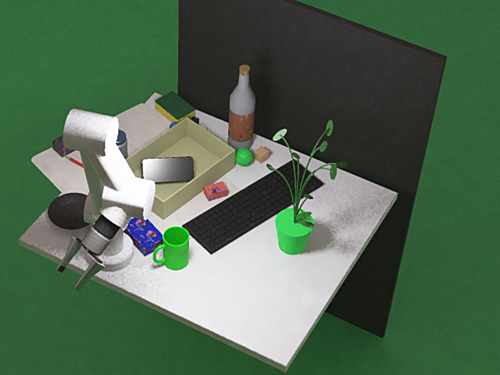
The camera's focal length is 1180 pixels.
For this image, determine the depth of the plate near (x=68, y=211). Reply in plain English.
The depth is 3.39m.
what depth is the ball near (x=244, y=156) at
Reply in plain English.
I'd estimate 3.51m.
The spot at (x=493, y=271) or the cube near (x=261, y=155), farther from camera? Reply in plain English.
The spot at (x=493, y=271).
So how much further back is the spot at (x=455, y=99) than the spot at (x=269, y=197), then? Reply in plain English.
The spot at (x=455, y=99) sits 1.74m further back.
